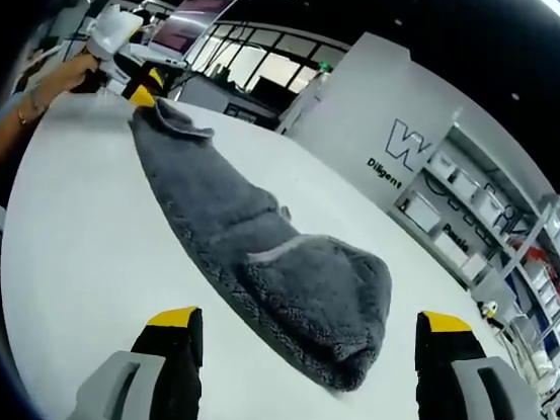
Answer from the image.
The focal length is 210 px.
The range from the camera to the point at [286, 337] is 15.0 cm.
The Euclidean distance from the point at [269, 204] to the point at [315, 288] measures 16.0 cm.
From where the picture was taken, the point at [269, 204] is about 31.6 cm away.
